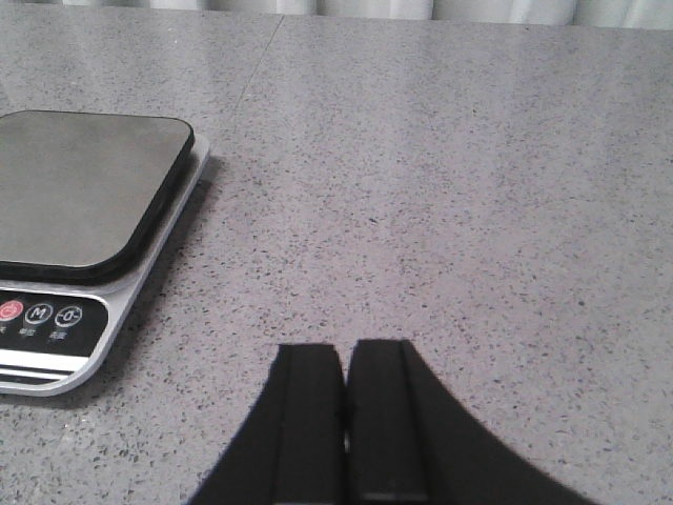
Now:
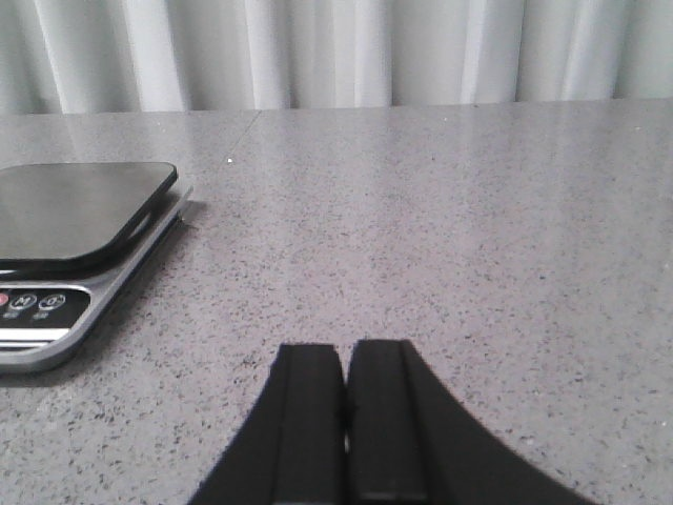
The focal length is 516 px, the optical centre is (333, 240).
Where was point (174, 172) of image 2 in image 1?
[190, 135]
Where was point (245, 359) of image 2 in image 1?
hidden
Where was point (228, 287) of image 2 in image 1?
[249, 288]
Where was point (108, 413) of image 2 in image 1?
[132, 450]
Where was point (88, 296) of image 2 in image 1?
[106, 310]
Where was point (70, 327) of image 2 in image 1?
[90, 355]
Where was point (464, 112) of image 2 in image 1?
[513, 36]
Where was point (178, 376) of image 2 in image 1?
[200, 406]
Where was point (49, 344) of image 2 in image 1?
[69, 377]
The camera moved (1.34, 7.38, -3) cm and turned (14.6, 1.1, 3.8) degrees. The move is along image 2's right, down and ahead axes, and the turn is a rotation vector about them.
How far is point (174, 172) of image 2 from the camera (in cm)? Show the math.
In image 1: (190, 135)
Lens distortion: small
With the camera's turn undone = (190, 135) rotated by (-14.6, -1.1, -3.8) degrees = (179, 278)
Shift in y = 278 - 172 = 106 px
Pixels from centre = 278 - 240 = 38 px
Depth = (focal length · move down - pixels from centre · move ahead) / shift = (516 · 7.38 - 38 · (-3)) / 106 = (3808.08 - (-114)) / 106 = 3922.08 / 106 = 37.0 cm
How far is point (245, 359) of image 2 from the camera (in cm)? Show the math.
In image 1: hidden, so can't triangulate
Estimated depth ≈ 24.6 cm
